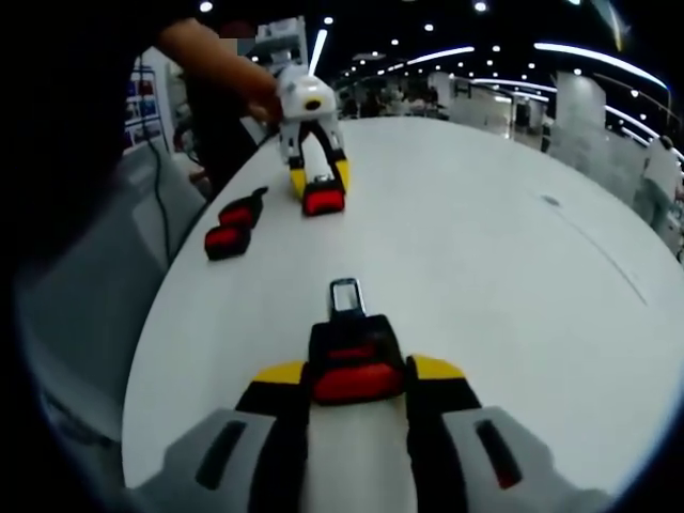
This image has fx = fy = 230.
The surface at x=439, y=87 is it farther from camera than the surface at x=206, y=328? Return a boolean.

true

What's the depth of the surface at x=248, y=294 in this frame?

188 millimeters

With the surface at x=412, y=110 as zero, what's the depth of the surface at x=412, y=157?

-3913 millimeters

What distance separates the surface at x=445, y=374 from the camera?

84 millimeters

